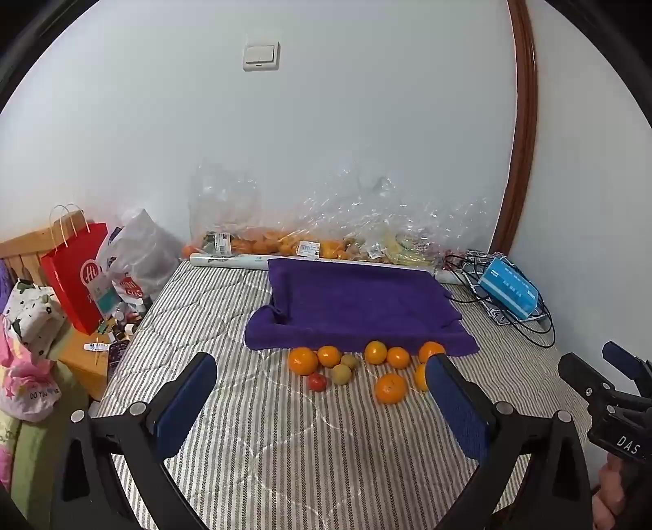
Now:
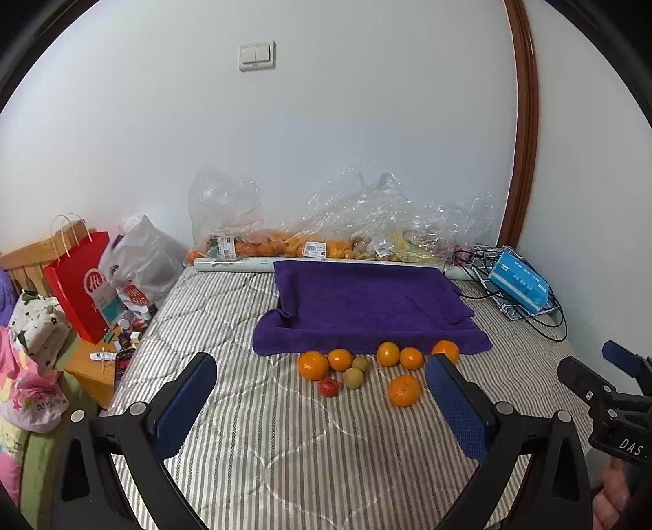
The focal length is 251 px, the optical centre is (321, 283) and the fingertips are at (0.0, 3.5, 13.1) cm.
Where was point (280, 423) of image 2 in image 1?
[269, 415]
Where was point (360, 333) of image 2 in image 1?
[350, 332]
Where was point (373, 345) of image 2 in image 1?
[362, 344]
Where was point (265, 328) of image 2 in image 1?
[257, 324]
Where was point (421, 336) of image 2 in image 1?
[410, 337]
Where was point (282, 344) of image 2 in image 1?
[274, 340]
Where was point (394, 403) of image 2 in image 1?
[380, 400]
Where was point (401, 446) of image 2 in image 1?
[386, 442]
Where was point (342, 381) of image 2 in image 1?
[330, 377]
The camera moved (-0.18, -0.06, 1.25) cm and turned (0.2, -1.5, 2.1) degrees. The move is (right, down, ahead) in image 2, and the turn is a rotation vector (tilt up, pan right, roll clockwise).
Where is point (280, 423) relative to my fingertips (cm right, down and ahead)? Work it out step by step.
In image 1: (269, 415)
Lens distortion: too large to triangulate
Depth ≈ 26.4 cm
Right of the camera ≈ -4.9 cm
Down from the camera ≈ 16.8 cm
From the fingertips = (right, down, depth) - fingertips = (-4.9, 16.8, 26.4) - (0.0, 3.5, 13.1) = (-4.9, 13.3, 13.3) cm
Between the fingers? no
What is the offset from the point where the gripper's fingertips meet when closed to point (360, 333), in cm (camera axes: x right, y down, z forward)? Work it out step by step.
In image 1: (350, 332)
Lens distortion: small
With the camera's turn undone = (350, 332) rotated by (-0.2, 1.5, -2.1) degrees = (359, 332)
Shift in x = 359 - 360 = -1 px, too small to triangulate
Depth ≈ 35.1 cm
Right of the camera ≈ 5.5 cm
Down from the camera ≈ 7.2 cm
From the fingertips = (right, down, depth) - fingertips = (5.5, 7.2, 35.1) - (0.0, 3.5, 13.1) = (5.5, 3.7, 22.0) cm
Between the fingers? no
